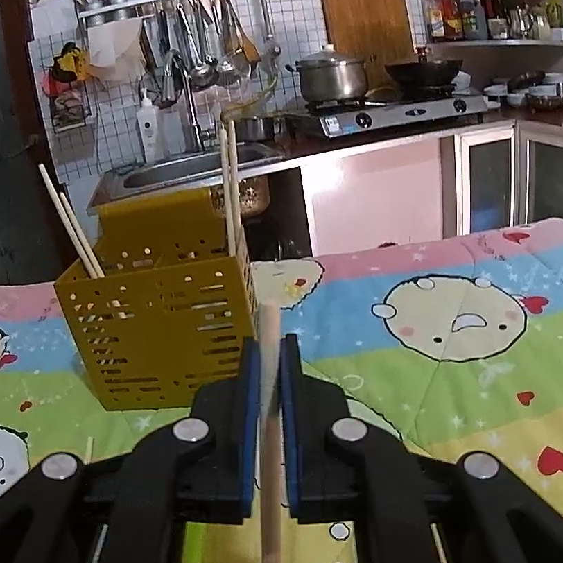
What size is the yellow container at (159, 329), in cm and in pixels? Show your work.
True size ≈ 18.4 cm
Edge pixels: (139, 197), (172, 406)
Size in pixels = √((172 − 139)² + (406 − 197)²) = 212 px
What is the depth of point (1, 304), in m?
0.561
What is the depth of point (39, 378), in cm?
39.0
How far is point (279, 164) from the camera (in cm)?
118.7
